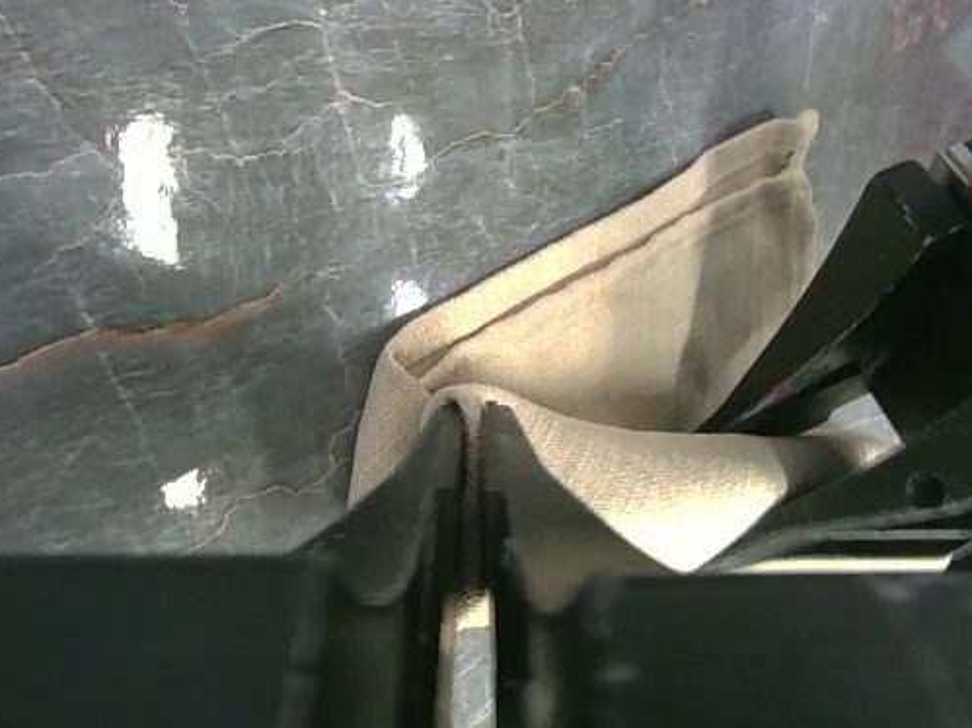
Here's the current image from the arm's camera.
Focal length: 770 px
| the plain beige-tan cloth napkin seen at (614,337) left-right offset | right: 1.5 in |
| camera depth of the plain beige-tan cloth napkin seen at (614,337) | 8.2 in |
